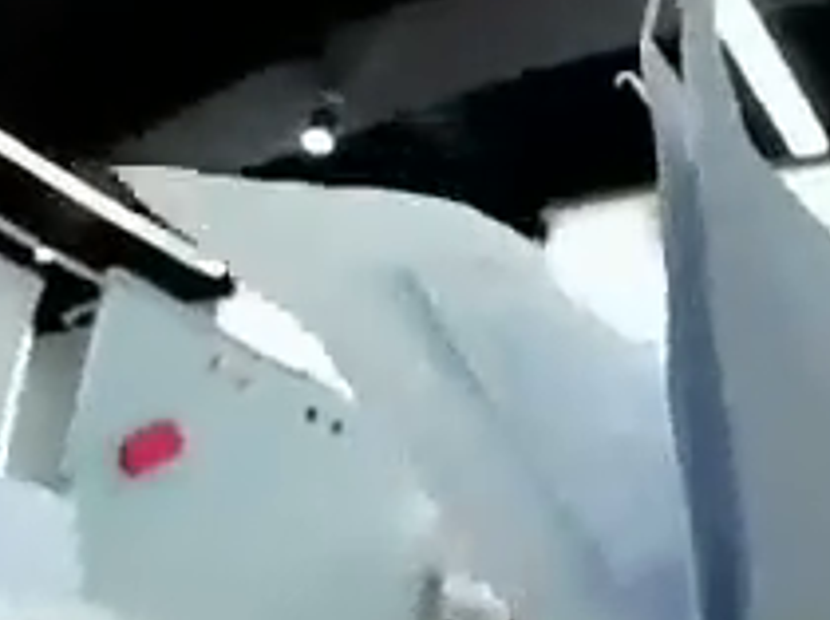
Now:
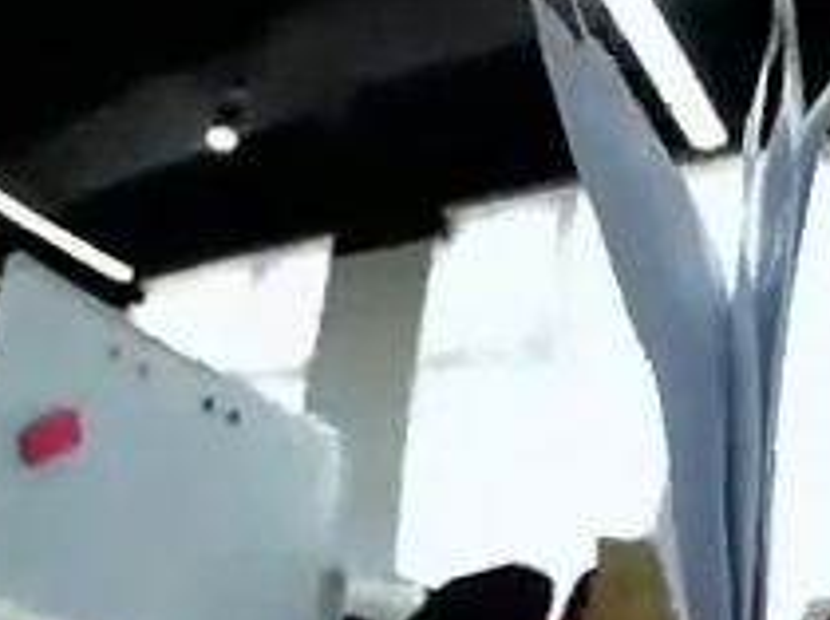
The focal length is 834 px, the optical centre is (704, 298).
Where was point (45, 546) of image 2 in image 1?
[145, 557]
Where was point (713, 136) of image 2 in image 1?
[815, 143]
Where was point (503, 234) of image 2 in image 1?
[601, 236]
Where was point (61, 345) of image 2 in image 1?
[161, 360]
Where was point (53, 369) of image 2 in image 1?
[153, 383]
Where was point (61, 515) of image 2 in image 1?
[161, 526]
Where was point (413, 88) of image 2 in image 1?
[511, 93]
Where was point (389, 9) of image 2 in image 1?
[487, 15]
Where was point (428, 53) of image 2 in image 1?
[527, 58]
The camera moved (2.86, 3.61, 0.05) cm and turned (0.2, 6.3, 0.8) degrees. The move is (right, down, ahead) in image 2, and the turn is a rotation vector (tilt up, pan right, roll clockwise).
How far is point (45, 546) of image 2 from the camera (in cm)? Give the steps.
Match in image 1: (145, 557)
Lens distortion: too large to triangulate
Depth by eye ~ 85.3 cm
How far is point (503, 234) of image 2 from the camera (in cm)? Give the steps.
Match in image 1: (601, 236)
Lens distortion: small
Corrected for the turn = (601, 236) rotated by (-0.2, -6.3, -0.8) degrees = (505, 240)
Shift in y = 240 - 234 = 6 px, too small to triangulate
Depth by eye ~ 351.9 cm
